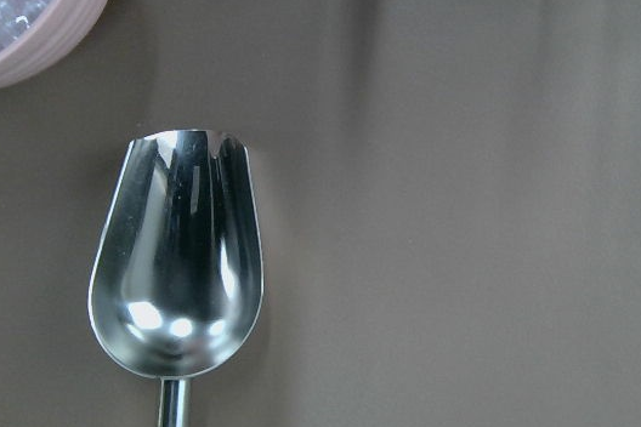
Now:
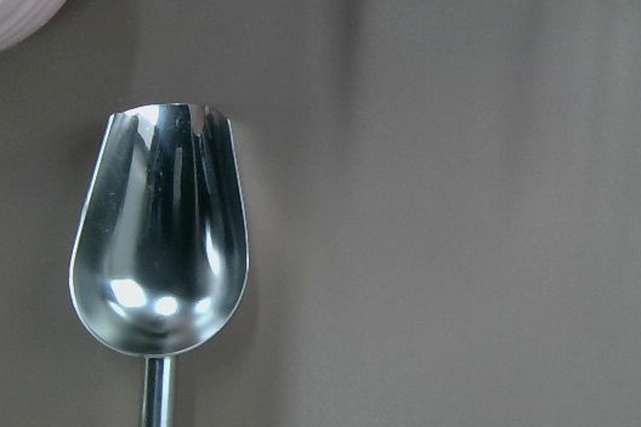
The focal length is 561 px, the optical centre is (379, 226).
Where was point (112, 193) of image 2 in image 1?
[130, 217]
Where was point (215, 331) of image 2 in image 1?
[230, 354]
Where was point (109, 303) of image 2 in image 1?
[127, 325]
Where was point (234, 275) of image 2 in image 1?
[249, 298]
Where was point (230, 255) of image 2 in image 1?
[244, 278]
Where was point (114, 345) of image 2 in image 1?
[131, 366]
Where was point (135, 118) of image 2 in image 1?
[154, 143]
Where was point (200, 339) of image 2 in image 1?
[215, 361]
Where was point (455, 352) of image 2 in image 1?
[463, 375]
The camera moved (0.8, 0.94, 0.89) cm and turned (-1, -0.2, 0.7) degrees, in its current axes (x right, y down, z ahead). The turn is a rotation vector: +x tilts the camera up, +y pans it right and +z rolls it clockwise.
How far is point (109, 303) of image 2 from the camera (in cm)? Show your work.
Match in image 1: (127, 325)
Lens distortion: small
Corrected for the turn = (127, 325) rotated by (1, 0.2, -0.7) degrees = (131, 318)
Shift in x = 131 - 109 = 22 px
Pixels from centre = 131 - 379 = -248 px
Depth = (focal length * move right - pixels from centre * move ahead) / shift = (561 * 0.8 - (-248) * 0.89) / 22 = (448.8 - (-220.72)) / 22 = 669.52 / 22 = 30.4 cm
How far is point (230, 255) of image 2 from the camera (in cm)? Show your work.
Match in image 1: (244, 278)
Lens distortion: small
Corrected for the turn = (244, 278) rotated by (1, 0.2, -0.7) degrees = (247, 270)
Shift in x = 247 - 230 = 17 px
Pixels from centre = 247 - 379 = -132 px
Depth = (focal length * move right - pixels from centre * move ahead) / shift = (561 * 0.8 - (-132) * 0.89) / 17 = (448.8 - (-117.48)) / 17 = 566.28 / 17 = 33.3 cm
